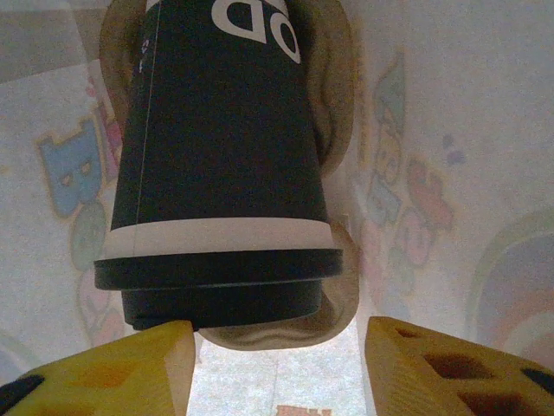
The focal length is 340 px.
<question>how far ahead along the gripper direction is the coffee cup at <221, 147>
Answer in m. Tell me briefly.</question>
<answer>0.027 m ahead.</answer>
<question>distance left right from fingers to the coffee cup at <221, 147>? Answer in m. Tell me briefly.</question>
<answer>From here, 0.016 m left.</answer>
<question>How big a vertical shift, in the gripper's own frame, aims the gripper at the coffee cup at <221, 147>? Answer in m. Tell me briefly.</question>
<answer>Approximately 0.045 m up.</answer>
